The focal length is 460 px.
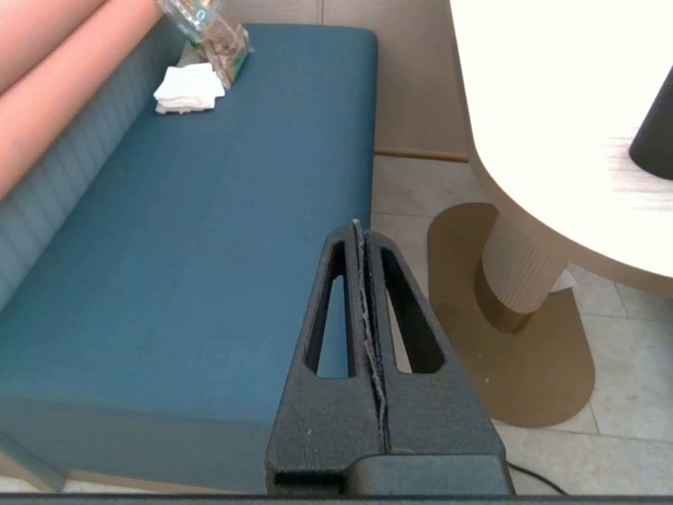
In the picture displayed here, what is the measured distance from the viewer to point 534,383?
1103mm

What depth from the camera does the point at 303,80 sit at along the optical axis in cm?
111.6

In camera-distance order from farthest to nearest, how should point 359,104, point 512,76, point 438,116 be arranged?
point 438,116
point 359,104
point 512,76

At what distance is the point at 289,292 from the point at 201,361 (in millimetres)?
163

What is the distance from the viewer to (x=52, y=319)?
2.091ft

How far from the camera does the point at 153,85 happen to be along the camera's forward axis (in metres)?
1.044

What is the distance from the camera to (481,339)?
1.176 meters

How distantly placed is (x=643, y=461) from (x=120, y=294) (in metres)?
1.140

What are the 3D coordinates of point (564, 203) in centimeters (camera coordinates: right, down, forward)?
(19.3, -4.1, 39.2)

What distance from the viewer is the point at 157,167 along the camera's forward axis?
2.858 feet

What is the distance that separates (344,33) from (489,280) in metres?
0.801

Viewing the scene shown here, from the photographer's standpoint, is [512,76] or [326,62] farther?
[326,62]

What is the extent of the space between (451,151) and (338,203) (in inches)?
39.16

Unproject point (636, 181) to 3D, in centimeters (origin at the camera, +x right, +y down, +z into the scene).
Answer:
(26.9, -6.4, 41.9)

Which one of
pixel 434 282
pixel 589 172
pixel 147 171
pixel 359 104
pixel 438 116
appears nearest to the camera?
pixel 589 172

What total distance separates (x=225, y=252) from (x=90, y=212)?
272mm

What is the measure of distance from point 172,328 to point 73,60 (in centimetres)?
45.8

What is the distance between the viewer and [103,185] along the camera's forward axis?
834 millimetres

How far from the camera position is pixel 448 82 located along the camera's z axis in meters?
1.482

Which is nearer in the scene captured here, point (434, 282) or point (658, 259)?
point (658, 259)

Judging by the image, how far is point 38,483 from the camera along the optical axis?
32.27 inches

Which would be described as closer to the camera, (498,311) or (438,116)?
(498,311)

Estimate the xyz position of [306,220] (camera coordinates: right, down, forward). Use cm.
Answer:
(-5.3, -5.6, 78.4)
